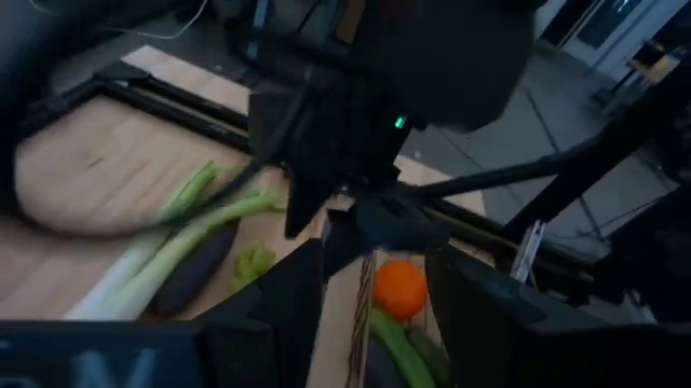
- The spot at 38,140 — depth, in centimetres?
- Its depth is about 45.0 cm.
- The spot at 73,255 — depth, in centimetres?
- Its depth is about 37.3 cm.
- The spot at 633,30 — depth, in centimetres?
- Its depth is about 482.0 cm.
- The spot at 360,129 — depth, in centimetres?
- Its depth is about 21.5 cm.
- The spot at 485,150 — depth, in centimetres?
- Its depth is about 284.7 cm.
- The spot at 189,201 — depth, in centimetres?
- Its depth is about 44.2 cm.
